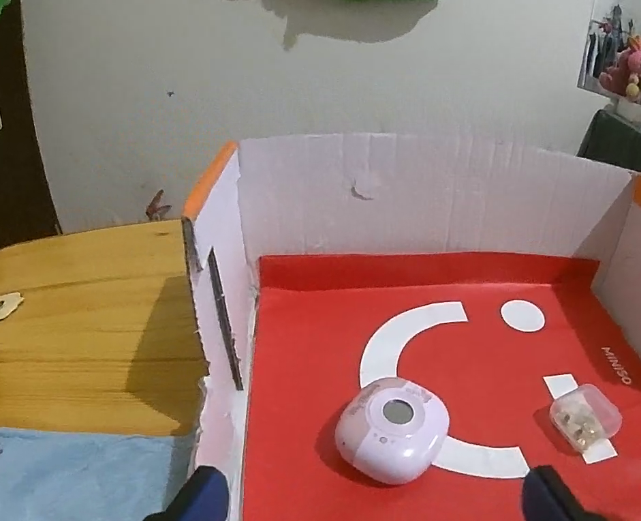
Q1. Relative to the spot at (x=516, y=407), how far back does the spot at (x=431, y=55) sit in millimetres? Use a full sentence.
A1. The front-to-back separation from the spot at (x=516, y=407) back to the spot at (x=431, y=55) is 881 mm.

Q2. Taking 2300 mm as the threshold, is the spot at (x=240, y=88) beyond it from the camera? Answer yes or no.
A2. No

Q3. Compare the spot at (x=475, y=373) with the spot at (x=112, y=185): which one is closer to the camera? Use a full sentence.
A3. Between the spot at (x=112, y=185) and the spot at (x=475, y=373), the nearer to the camera turns out to be the spot at (x=475, y=373).

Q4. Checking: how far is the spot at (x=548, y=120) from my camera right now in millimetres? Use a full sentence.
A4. The depth at the spot at (x=548, y=120) is 1139 mm.

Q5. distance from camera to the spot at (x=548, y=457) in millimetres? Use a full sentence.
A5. From the look of it, the spot at (x=548, y=457) is 168 mm from the camera.

